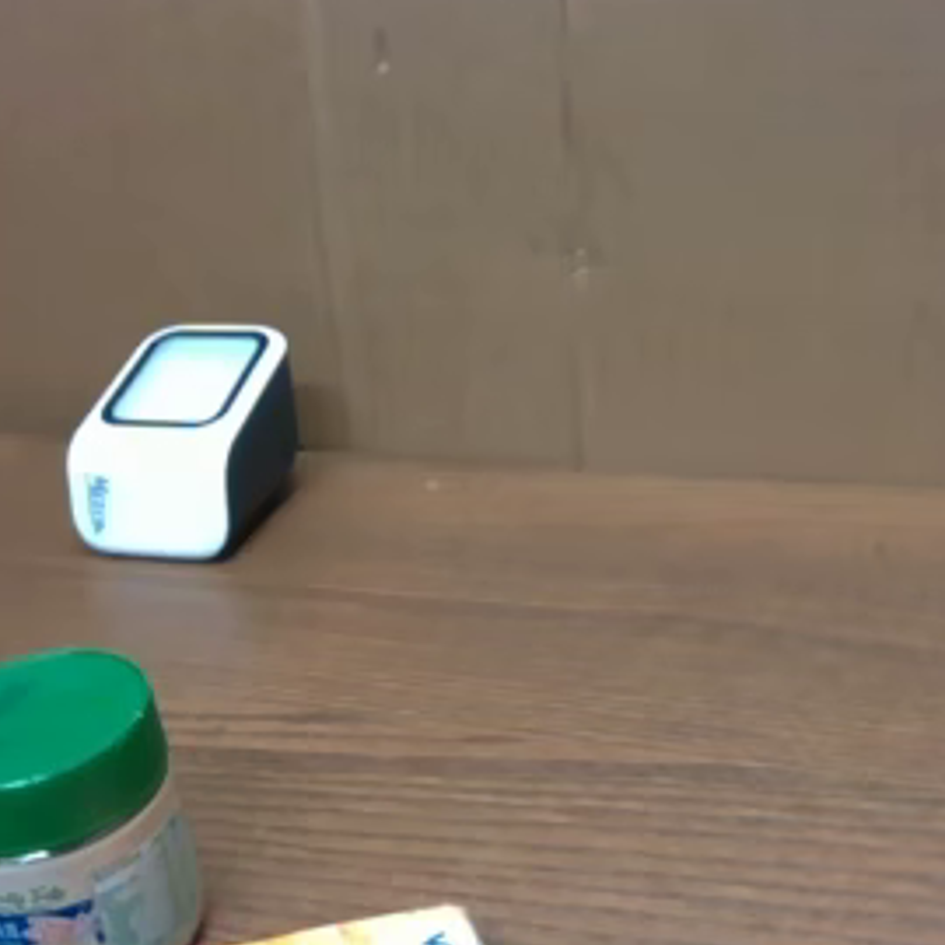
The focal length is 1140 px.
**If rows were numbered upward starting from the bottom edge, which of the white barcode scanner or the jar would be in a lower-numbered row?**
the jar

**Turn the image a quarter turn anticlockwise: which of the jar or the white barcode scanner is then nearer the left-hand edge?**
the white barcode scanner

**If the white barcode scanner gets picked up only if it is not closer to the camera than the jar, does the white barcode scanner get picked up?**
yes

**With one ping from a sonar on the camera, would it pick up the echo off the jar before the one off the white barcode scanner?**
yes

